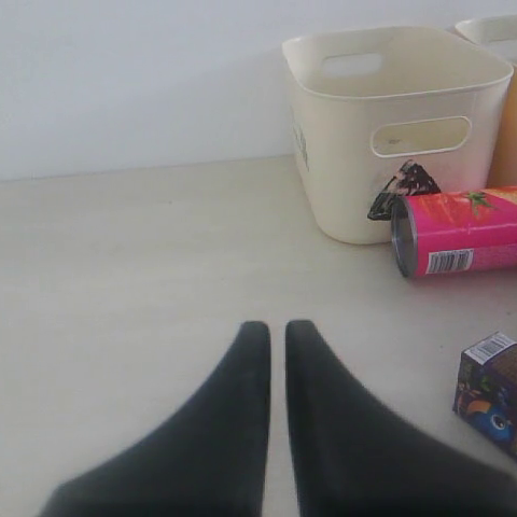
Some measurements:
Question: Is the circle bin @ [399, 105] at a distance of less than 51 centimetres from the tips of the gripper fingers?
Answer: yes

